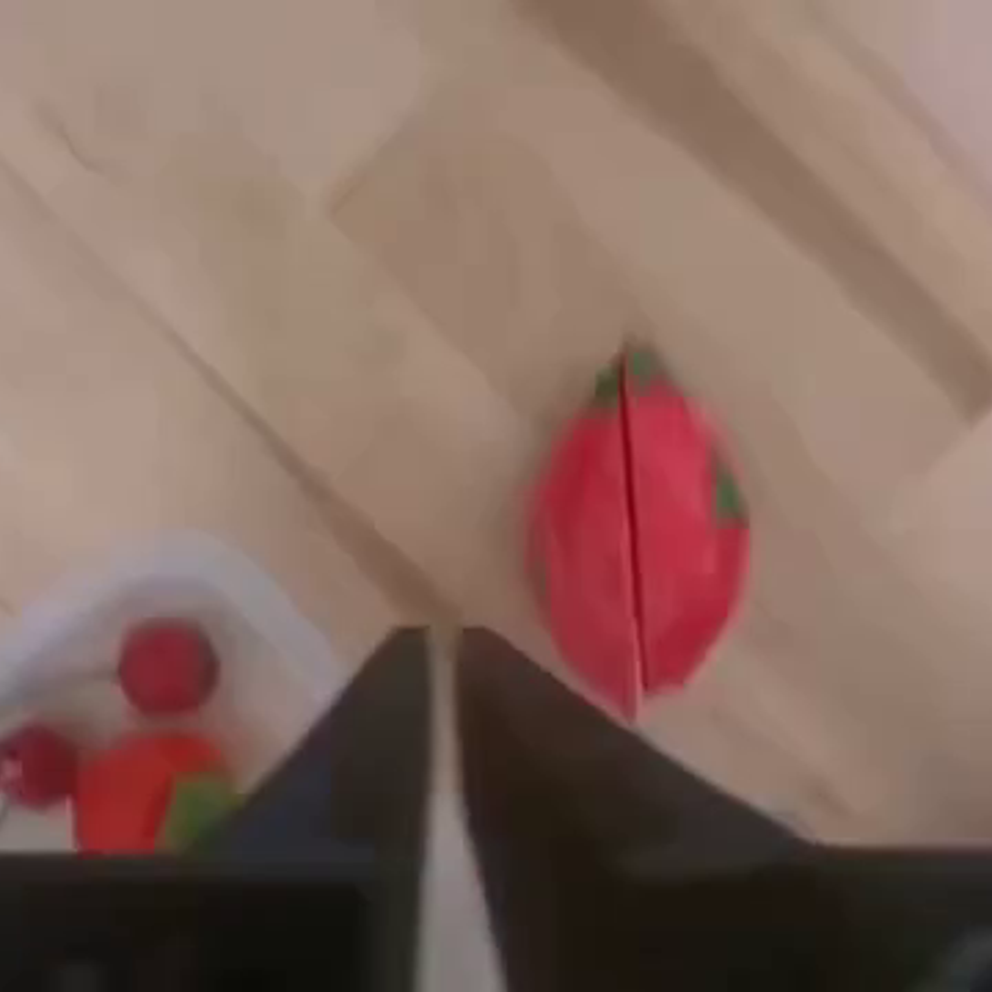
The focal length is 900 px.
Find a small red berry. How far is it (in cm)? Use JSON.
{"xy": [169, 665], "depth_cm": 21.6}
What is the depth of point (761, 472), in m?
0.218
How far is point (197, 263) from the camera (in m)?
0.218
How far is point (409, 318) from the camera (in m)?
0.217
